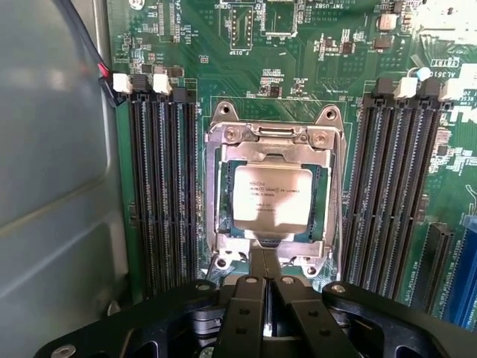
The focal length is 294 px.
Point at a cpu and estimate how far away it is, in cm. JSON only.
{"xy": [272, 195], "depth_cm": 16.2}
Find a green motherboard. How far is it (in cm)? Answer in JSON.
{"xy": [313, 67], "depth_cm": 14.9}
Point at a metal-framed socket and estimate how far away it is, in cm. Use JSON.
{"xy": [224, 137], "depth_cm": 15.8}
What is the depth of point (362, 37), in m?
0.143
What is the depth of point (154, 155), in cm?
16.7
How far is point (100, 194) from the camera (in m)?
0.163
